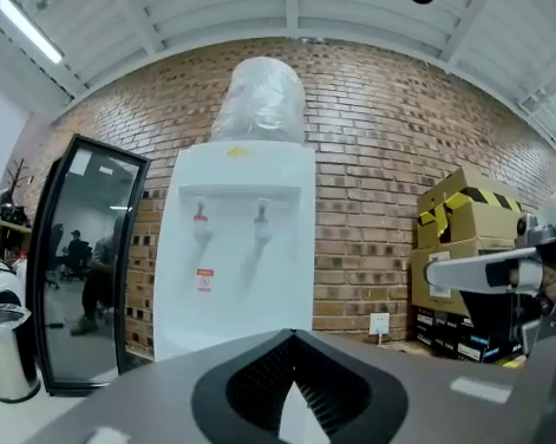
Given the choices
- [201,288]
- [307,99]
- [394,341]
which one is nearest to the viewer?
[201,288]

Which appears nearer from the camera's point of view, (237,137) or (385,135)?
(237,137)

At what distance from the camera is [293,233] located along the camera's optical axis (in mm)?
333

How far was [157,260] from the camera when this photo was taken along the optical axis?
0.30m

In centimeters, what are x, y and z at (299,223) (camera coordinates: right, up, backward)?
(3.7, -0.3, -31.0)

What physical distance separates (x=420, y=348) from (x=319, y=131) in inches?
42.06

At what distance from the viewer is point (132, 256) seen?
763mm

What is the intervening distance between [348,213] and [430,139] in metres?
0.75

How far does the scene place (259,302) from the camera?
0.30 metres

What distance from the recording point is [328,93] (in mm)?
937

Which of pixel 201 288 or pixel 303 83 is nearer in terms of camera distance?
pixel 201 288

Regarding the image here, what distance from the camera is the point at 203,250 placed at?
1.099 feet

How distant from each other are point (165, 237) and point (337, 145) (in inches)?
32.46

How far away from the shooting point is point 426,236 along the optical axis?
56.3 centimetres

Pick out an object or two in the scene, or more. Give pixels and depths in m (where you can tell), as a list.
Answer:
- clear plastic bottle (259,102)
- tall white plastic water dispenser (233,260)
- black-framed glass panel (91,260)
- shiny metal bin (6,351)
- red brick wall (386,165): 0.780 m

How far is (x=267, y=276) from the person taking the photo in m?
0.32

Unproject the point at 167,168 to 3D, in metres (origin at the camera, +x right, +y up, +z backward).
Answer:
(-0.598, 0.299, -0.880)

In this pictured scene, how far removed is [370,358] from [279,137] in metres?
0.47
